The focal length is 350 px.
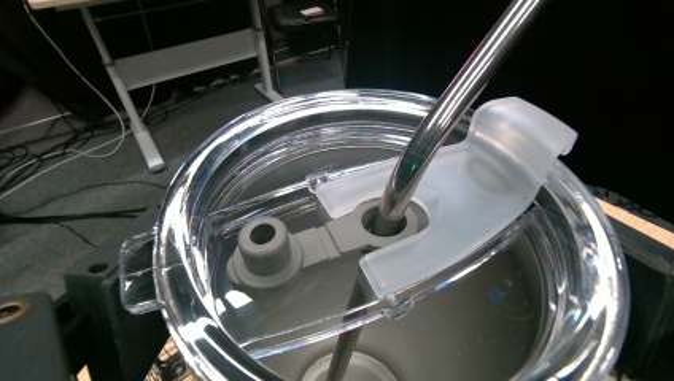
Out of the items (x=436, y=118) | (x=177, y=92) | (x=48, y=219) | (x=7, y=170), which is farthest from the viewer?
(x=177, y=92)

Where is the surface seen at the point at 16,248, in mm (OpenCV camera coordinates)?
(-1196, 215, 1279)

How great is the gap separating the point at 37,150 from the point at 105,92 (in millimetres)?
457

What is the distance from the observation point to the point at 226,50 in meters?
1.899

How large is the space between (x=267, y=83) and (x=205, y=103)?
1.306 ft

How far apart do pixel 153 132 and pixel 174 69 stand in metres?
0.355

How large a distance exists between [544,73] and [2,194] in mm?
2084

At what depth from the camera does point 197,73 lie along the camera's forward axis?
2114 mm

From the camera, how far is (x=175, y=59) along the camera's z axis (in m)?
1.764

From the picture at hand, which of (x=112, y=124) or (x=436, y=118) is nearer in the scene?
(x=436, y=118)

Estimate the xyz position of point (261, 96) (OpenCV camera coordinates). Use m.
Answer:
(-0.463, -0.582, 2.112)

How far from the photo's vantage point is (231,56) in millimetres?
1935

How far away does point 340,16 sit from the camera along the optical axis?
1.947m

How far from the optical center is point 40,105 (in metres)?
1.798

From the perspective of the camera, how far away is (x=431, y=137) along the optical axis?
7.0 centimetres

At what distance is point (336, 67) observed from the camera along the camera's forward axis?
238.1cm

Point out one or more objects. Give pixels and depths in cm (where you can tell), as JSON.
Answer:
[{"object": "frosted curved slider", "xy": [468, 207]}, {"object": "clear plastic lid", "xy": [239, 207]}, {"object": "grey rubbery plug", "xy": [264, 246]}, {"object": "polished metal straw", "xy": [444, 111], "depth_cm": 6.9}]

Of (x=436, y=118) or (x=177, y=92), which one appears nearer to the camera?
(x=436, y=118)
